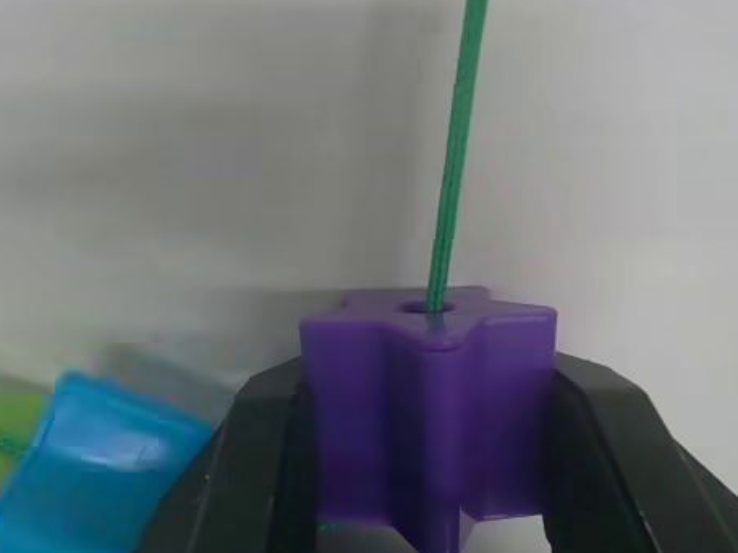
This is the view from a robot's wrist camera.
depth of the purple plastic star-edged block at (428,396) ... 3.0 inches
closer: pixel (526,225) or pixel (589,379) ... pixel (589,379)
depth reading for pixel (366,117) ... 3.8 inches
